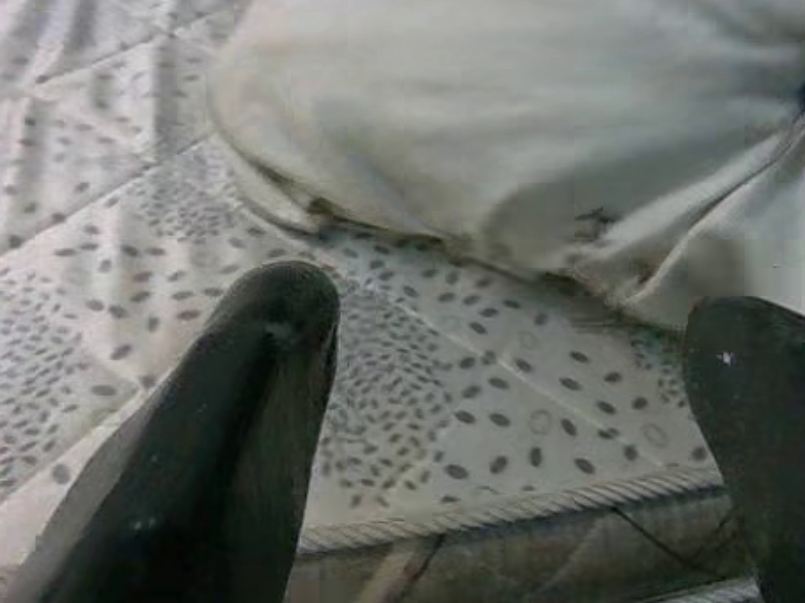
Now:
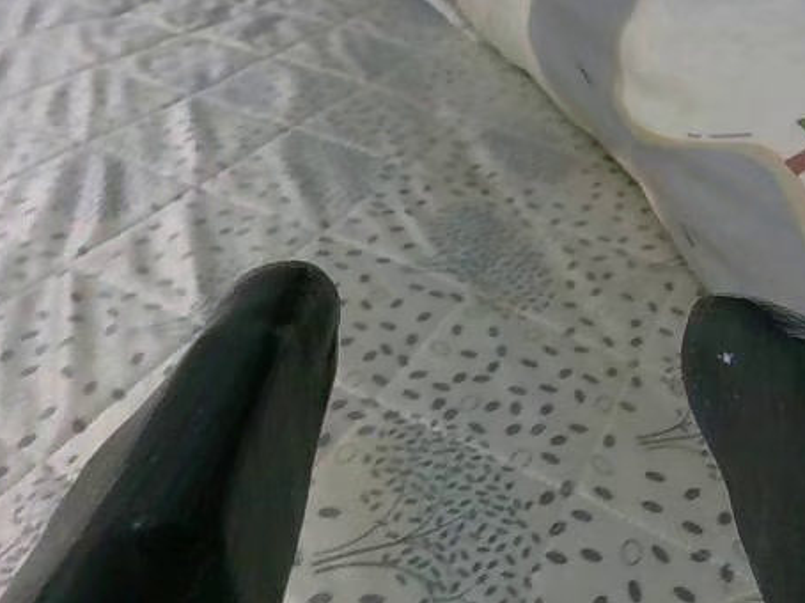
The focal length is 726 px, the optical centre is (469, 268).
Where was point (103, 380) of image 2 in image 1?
[46, 202]
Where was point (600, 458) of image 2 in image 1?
[528, 334]
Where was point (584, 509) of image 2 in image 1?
[501, 378]
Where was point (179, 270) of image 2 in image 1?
[139, 109]
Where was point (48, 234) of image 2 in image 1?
[9, 58]
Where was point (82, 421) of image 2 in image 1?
[20, 237]
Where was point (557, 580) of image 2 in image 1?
[461, 437]
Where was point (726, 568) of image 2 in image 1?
[631, 447]
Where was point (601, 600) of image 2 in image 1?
[501, 459]
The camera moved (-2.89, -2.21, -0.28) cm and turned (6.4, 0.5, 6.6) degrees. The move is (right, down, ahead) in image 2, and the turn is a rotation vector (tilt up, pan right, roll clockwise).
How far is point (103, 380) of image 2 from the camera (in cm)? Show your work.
Match in image 1: (46, 202)
Lens distortion: small
With the camera's turn undone = (46, 202) rotated by (-6.4, -0.5, -6.6) degrees = (37, 333)
Shift in x = 37 - 103 = -66 px
Pixels from centre = 37 - 469 = -432 px
Depth = (focal length × move right - pixels from centre × move ahead) / shift = (726 × (-2.89) - (-432) × (-0.28)) / (-66) = (-2098.14 - 120.96) / (-66) = -2219.1 / (-66) = 33.6 cm
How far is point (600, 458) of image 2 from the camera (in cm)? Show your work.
Match in image 1: (528, 334)
Lens distortion: small
With the camera's turn undone = (528, 334) rotated by (-6.4, -0.5, -6.6) degrees = (535, 410)
Shift in x = 535 - 600 = -65 px
Pixels from centre = 535 - 469 = 66 px
Depth = (focal length × move right - pixels from centre × move ahead) / shift = (726 × (-2.89) - 66 × (-0.28)) / (-65) = (-2098.14 - (-18.48)) / (-65) = -2079.66 / (-65) = 32.0 cm
